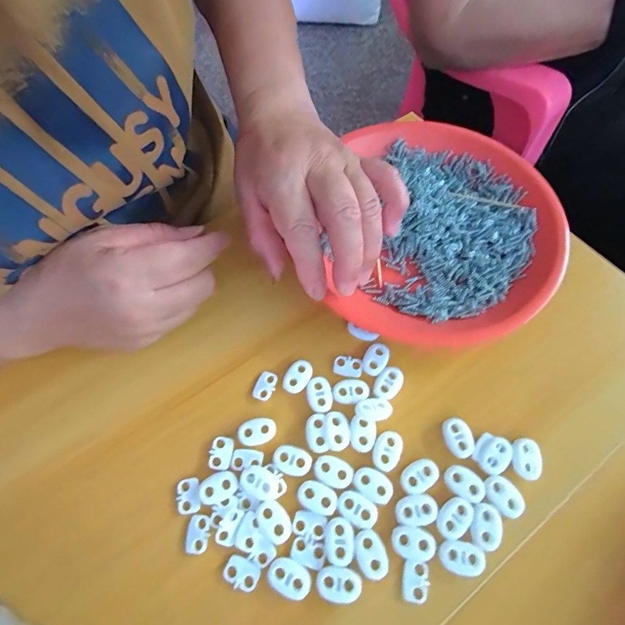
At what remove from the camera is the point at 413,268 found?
269 mm

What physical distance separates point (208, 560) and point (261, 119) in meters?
0.255

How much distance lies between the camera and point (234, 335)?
0.260 metres

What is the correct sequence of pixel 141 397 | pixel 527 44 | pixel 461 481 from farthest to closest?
pixel 527 44 → pixel 141 397 → pixel 461 481

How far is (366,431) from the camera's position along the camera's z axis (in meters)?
0.219

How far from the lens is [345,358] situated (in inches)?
9.51

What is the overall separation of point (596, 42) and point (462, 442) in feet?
1.531

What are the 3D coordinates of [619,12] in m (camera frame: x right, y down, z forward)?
(0.326, -0.318, 0.388)

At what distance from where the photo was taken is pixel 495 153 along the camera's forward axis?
28.9 cm

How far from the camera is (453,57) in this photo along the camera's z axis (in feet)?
1.441

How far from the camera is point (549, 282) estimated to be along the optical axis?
0.235 metres

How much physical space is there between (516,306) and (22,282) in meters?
0.294

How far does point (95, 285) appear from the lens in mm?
197

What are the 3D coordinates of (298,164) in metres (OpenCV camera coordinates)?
(-0.008, -0.081, 0.199)

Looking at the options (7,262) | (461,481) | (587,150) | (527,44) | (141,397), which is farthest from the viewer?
(587,150)

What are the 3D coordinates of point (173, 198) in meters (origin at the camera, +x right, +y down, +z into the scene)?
(-0.109, -0.089, 0.285)

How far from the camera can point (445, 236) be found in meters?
0.270

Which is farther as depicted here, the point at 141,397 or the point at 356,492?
the point at 141,397

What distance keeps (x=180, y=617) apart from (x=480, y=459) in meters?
0.184

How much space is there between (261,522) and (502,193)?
0.927 feet

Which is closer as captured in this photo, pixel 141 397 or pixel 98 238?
pixel 98 238

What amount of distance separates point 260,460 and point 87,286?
13.8 cm

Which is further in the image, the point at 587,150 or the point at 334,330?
the point at 587,150
